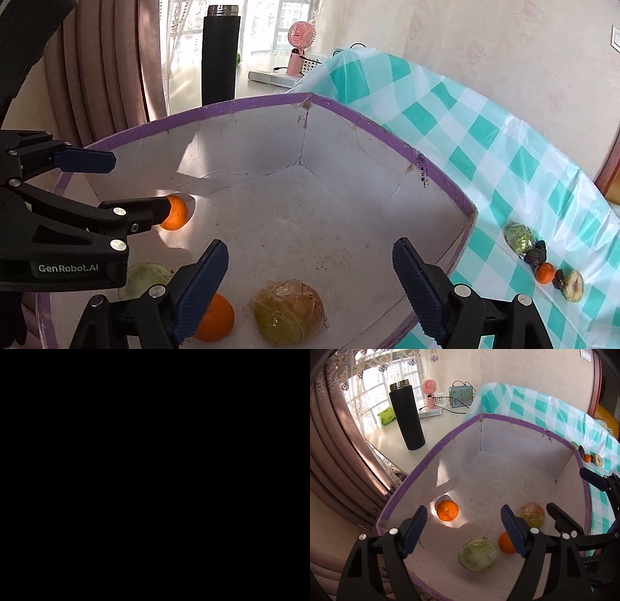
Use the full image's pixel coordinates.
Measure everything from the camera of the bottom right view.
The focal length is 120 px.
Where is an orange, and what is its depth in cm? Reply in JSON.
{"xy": [448, 511], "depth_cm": 20.9}
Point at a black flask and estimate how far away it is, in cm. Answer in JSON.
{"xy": [407, 417], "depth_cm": 27.0}
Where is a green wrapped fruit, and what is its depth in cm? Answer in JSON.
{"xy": [477, 555], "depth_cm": 15.6}
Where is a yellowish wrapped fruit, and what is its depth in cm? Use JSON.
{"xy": [531, 514], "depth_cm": 18.7}
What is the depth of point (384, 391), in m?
0.638
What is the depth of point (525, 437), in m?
0.251
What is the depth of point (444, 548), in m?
0.193
